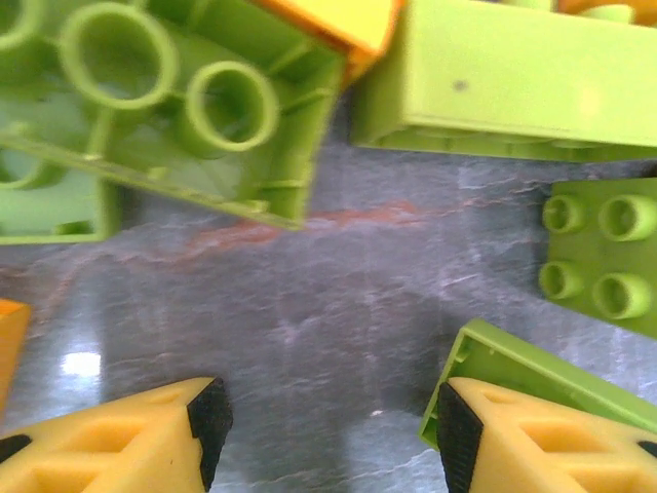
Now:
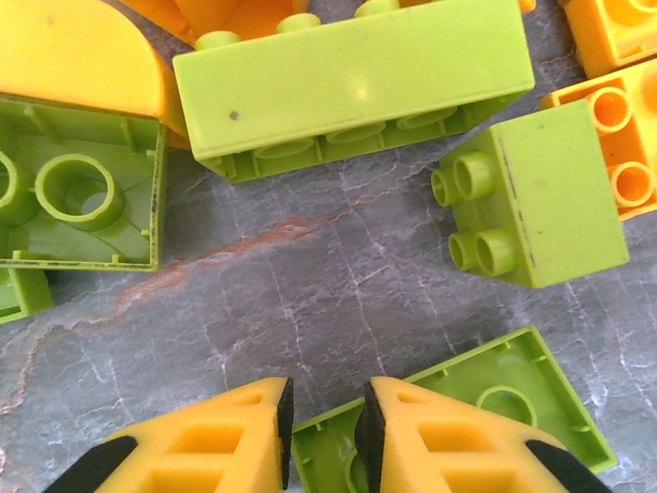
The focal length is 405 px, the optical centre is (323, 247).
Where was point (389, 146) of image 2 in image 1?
[515, 155]
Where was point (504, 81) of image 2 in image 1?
out of view
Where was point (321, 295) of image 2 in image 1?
[407, 288]
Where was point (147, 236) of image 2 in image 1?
[295, 188]
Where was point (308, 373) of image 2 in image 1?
[371, 364]
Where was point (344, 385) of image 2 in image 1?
[402, 383]
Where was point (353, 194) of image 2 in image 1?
[467, 194]
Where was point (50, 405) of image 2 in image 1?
[76, 344]
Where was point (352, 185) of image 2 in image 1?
[468, 184]
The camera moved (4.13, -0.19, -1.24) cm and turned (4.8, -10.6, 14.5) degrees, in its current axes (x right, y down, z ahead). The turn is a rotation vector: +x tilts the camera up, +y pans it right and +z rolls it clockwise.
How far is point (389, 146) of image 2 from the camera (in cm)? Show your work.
Match in image 1: (515, 155)
Lens distortion: small
Without the rotation = (515, 155) rotated by (-4.8, 10.6, -14.5) degrees = (581, 123)
Disparity in x = 581 - 389 = 192 px
Pixels from centre = 581 - 323 = 258 px
Depth = (focal length · move right - pixels from centre · move ahead) / disparity = (405 · 4.13 - 258 · (-1.24)) / 192 = (1672.65 - (-319.92)) / 192 = 1992.57 / 192 = 10.4 cm
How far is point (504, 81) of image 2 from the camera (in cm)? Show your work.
Match in image 1: out of view, so can't triangulate
Depth by eye ≈ 7.3 cm
